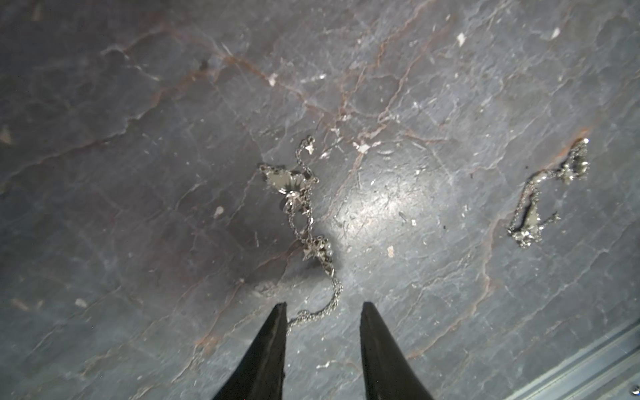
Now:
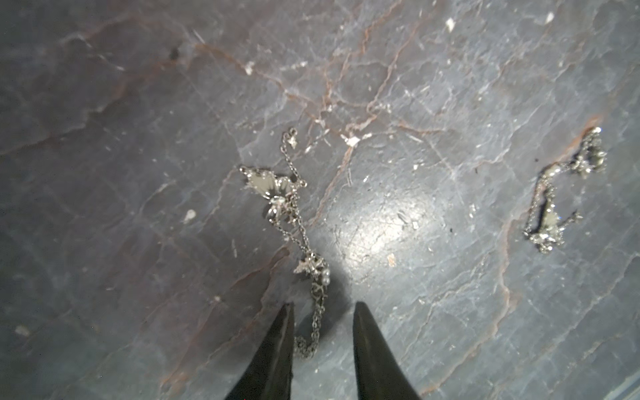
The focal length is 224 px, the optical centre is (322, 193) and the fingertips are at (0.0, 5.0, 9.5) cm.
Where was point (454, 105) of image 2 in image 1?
[457, 117]
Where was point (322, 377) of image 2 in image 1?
[327, 343]
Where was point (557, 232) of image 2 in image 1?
[537, 230]
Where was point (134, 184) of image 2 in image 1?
[171, 184]
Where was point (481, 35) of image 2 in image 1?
[489, 50]
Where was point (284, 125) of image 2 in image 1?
[303, 133]
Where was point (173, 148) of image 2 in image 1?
[204, 152]
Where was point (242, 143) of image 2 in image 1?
[265, 149]
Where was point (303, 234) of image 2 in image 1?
[316, 228]
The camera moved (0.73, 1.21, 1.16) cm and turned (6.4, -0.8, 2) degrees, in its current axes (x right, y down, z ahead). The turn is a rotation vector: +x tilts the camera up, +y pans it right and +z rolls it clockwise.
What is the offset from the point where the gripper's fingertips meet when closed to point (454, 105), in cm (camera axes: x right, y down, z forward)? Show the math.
Same point in image 1: (457, 117)
Lens distortion: small
Corrected for the turn = (457, 117) rotated by (-6.4, 0.8, -2) degrees = (455, 139)
Shift in y = 139 − 105 = 34 px
Pixels from centre = 139 − 193 = -54 px
Depth = (focal length × move down − pixels from centre × move ahead) / shift = (224 × 1.21 − (-54) × 1.16) / 34 = (271.04 − (-62.64)) / 34 = 333.68 / 34 = 9.8 cm
Right of the camera ≈ 5.8 cm
Down from the camera ≈ -3.6 cm
Offset = (right, down, depth) − fingertips = (5.8, -3.6, 9.8) − (0.0, 5.0, 9.5) = (5.8, -8.6, 0.3) cm
Between the fingers? no
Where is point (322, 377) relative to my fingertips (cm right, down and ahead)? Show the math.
Same point in image 1: (327, 343)
Lens distortion: small
Corrected for the turn = (327, 343) rotated by (-6.4, 0.8, -2) degrees = (337, 382)
Shift in x = 337 − 322 = 15 px
Pixels from centre = 337 − 322 = 15 px
Depth = (focal length × move right − pixels from centre × move ahead) / shift = (224 × 0.73 − 15 × 1.16) / 15 = (163.52 − 17.4) / 15 = 146.12 / 15 = 9.7 cm
Right of the camera ≈ 0.0 cm
Down from the camera ≈ 7.4 cm
Offset = (right, down, depth) − fingertips = (0.0, 7.4, 9.7) − (0.0, 5.0, 9.5) = (0.0, 2.4, 0.2) cm
Between the fingers? no
